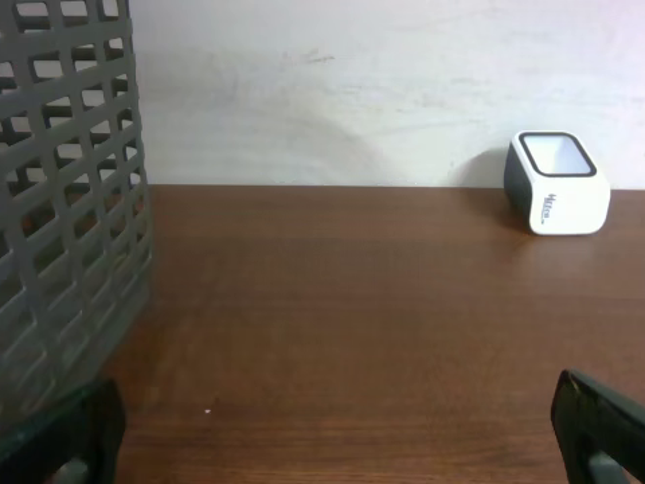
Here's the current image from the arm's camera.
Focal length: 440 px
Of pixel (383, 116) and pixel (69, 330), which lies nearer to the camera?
pixel (69, 330)
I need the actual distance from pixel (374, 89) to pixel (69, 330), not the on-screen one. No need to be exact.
45 cm
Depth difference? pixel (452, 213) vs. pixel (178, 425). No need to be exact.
26 cm
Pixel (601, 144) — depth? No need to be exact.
58 cm
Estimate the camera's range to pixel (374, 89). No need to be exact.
56 cm
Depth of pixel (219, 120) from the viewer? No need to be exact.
60 cm
